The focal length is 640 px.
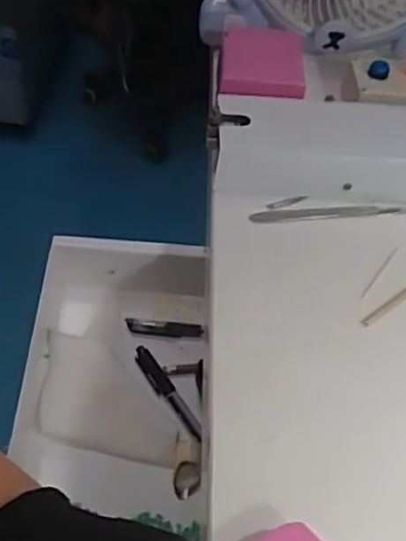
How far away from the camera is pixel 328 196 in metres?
0.531

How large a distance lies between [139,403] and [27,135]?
1.307 m

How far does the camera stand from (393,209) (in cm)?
53.2

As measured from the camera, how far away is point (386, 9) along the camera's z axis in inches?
24.94

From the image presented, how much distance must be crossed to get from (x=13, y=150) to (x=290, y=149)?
1.345 metres

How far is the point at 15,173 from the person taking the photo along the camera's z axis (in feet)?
5.681

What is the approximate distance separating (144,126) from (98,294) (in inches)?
52.26

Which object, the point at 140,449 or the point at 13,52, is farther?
the point at 13,52

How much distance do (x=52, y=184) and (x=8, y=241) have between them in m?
0.239

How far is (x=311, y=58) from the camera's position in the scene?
675mm

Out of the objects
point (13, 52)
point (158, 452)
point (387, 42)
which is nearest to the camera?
point (158, 452)

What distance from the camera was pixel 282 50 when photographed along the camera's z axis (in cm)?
59.3

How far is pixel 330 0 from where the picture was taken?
2.097ft

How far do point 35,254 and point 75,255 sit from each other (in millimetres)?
1356

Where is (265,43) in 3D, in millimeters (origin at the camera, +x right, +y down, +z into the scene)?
(55, -208, 605)

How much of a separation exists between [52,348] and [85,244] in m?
0.093

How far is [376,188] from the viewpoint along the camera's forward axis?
52.5cm

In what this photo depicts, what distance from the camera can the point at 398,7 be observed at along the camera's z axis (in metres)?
0.632

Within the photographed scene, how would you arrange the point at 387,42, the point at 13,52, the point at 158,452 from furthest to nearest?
the point at 13,52, the point at 387,42, the point at 158,452

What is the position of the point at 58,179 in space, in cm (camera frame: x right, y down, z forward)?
(-39.7, -24.8, 171.9)

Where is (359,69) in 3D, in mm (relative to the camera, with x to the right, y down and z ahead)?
(137, -180, 598)

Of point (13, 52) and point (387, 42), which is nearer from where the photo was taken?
point (387, 42)
